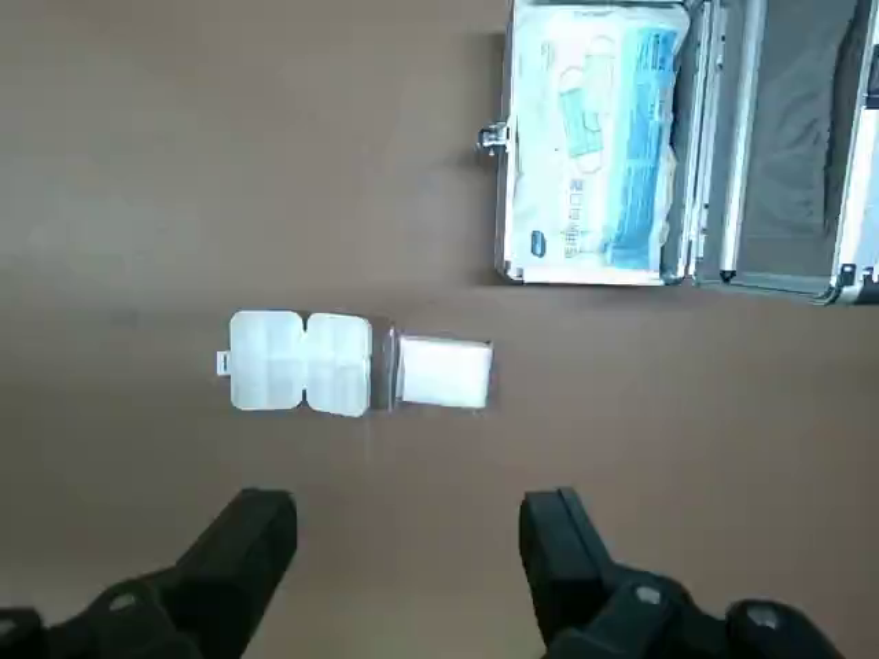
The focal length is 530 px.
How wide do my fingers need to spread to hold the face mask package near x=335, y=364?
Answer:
111mm
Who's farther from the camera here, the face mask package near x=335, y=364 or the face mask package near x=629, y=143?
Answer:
The face mask package near x=335, y=364
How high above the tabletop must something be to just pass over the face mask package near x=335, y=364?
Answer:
27mm
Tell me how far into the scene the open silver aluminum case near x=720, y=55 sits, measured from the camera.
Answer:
430mm
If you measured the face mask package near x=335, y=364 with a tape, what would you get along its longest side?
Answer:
294mm
